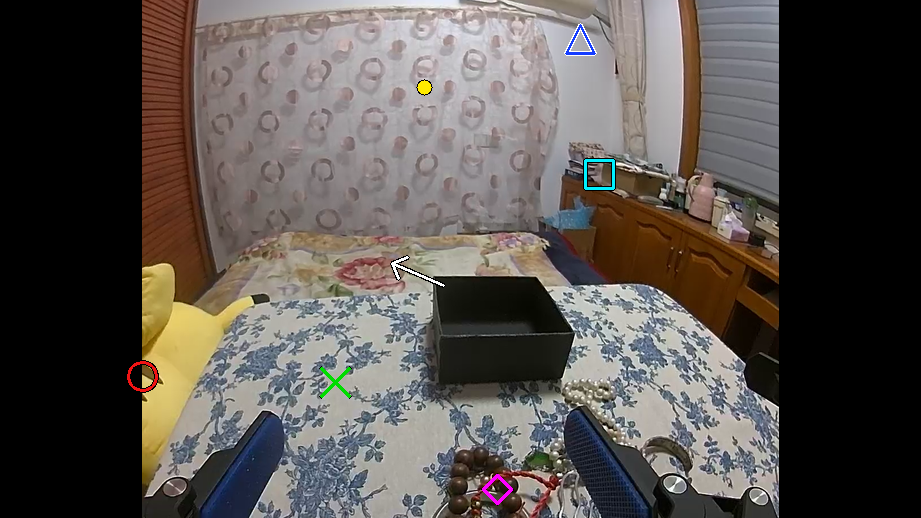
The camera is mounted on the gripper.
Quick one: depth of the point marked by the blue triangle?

approx. 2.06 meters

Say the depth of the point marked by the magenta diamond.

approx. 0.21 meters

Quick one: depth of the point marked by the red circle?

approx. 0.36 meters

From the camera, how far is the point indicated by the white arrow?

approx. 1.32 meters

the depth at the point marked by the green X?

approx. 0.31 meters

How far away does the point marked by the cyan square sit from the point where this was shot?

approx. 2.06 meters

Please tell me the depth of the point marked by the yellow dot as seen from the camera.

approx. 1.99 meters

